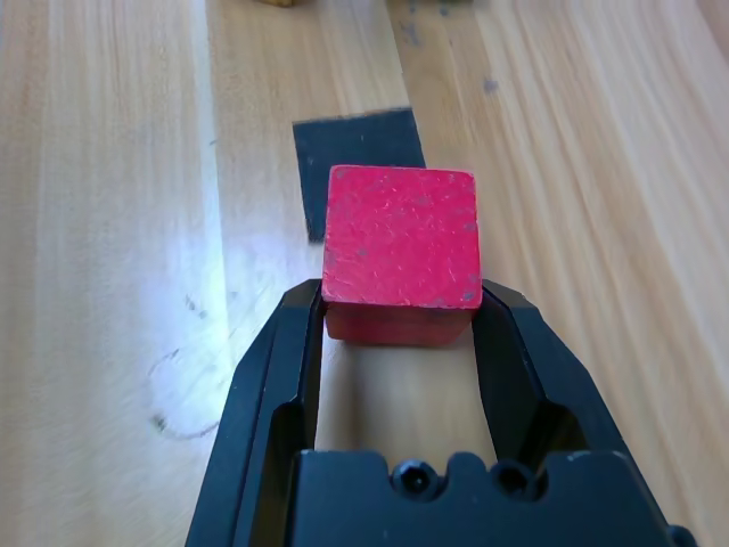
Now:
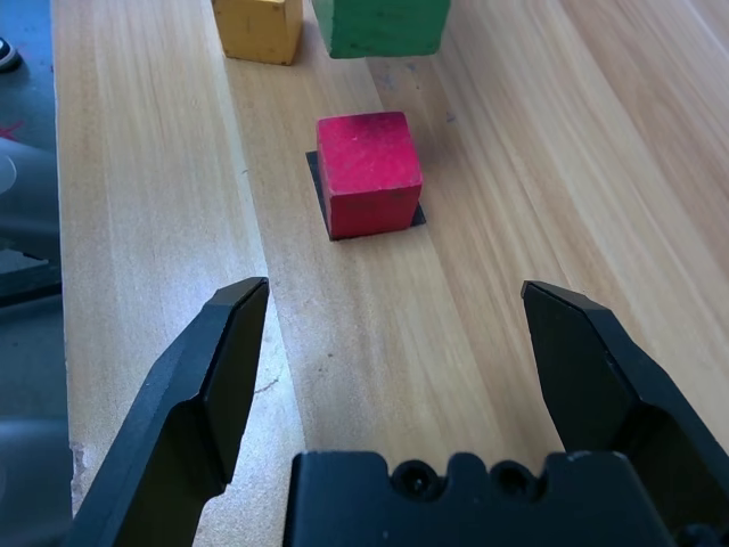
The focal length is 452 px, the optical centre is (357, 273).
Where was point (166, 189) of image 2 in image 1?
[114, 160]
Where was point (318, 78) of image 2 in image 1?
[321, 24]
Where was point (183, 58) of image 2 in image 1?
out of view
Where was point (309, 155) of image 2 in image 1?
[297, 128]
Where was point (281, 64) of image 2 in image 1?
[277, 4]
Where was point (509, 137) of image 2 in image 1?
[567, 114]
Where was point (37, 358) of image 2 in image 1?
hidden
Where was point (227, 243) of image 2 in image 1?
[178, 235]
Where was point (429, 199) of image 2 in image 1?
hidden
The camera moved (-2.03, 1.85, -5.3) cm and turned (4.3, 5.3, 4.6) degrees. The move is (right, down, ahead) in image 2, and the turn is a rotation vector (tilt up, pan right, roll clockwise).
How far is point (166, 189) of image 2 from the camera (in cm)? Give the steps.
Same point in image 1: (114, 160)
Lens distortion: small
Corrected for the turn = (114, 160) rotated by (-4.3, -5.3, -4.6) degrees = (54, 212)
Parallax in x = 54 − 166 = -112 px
Pixels from centre = 54 − 357 = -303 px
Depth = (focal length × move right − pixels from centre × move ahead) ÷ parallax = (452 × (-2.03) − (-303) × (-5.3)) ÷ (-112) = (-917.56 − 1605.9) ÷ (-112) = -2523.46 ÷ (-112) = 22.5 cm
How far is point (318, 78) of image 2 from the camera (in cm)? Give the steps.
Same point in image 1: (321, 24)
Lens distortion: small
Corrected for the turn = (321, 24) rotated by (-4.3, -5.3, -4.6) degrees = (262, 69)
Parallax in x = 262 − 318 = -56 px
Pixels from centre = 262 − 357 = -95 px
Depth = (focal length × move right − pixels from centre × move ahead) ÷ parallax = (452 × (-2.03) − (-95) × (-5.3)) ÷ (-56) = (-917.56 − 503.5) ÷ (-56) = -1421.06 ÷ (-56) = 25.4 cm
